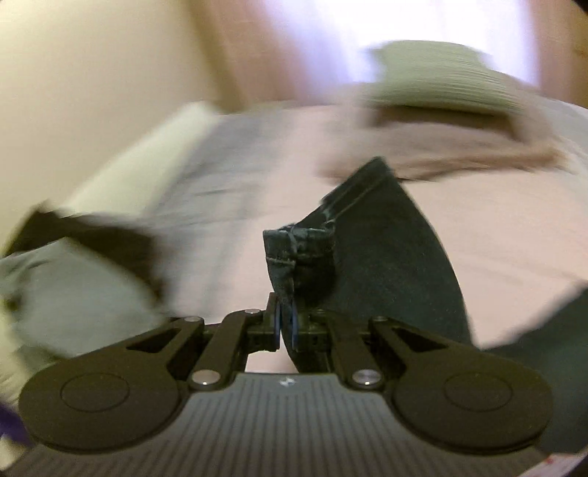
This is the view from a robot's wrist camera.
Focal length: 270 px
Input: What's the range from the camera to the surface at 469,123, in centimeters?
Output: 50.9 cm
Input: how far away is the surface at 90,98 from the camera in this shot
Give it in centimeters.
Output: 68.8 cm
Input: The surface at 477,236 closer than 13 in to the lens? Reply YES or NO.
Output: NO
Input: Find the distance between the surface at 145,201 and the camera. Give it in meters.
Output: 0.944 m
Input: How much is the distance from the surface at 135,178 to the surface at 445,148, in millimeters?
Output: 1042 mm
